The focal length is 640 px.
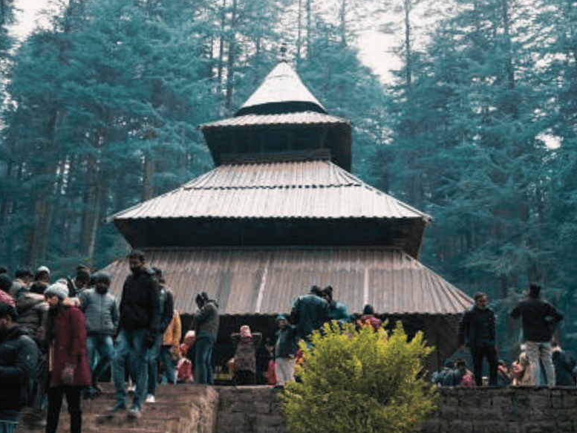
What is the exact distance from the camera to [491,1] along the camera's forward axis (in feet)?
135

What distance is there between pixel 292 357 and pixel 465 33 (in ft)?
121

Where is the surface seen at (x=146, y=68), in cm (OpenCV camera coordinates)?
(-846, -881, 3777)

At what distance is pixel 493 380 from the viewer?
9.95 m

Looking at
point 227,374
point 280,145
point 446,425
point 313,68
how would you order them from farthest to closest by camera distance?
point 313,68 → point 280,145 → point 227,374 → point 446,425

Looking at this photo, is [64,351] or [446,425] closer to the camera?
[64,351]

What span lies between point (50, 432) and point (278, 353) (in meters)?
4.34

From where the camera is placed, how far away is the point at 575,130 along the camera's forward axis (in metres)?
33.7

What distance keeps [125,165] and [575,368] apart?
27.6 metres

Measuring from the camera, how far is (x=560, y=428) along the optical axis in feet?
30.7

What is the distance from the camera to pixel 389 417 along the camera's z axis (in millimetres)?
7470

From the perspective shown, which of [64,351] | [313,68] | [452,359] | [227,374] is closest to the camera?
[64,351]

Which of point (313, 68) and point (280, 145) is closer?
point (280, 145)

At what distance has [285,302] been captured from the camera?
15235 mm

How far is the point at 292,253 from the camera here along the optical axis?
1740 cm

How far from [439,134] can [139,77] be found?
61.7ft

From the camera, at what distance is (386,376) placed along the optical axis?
7634 mm

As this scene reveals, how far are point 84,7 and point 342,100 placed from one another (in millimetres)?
18197

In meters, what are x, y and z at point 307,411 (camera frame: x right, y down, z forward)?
(0.23, 2.34, 7.68)

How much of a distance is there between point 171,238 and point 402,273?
21.5 feet

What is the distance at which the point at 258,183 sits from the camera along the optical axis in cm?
1960

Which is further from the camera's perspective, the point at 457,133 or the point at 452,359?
the point at 457,133

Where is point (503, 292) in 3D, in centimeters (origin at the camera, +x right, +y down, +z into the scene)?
(1069, 379, 3191)
